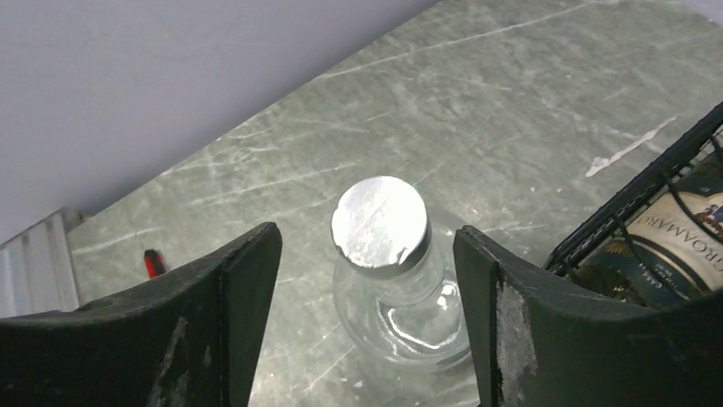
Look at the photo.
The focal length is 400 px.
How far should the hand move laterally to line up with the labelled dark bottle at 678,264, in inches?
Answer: 7.5 in right
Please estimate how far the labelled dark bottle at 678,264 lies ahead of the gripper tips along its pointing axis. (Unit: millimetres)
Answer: 39 mm
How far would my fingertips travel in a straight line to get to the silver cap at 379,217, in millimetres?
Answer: 19 mm
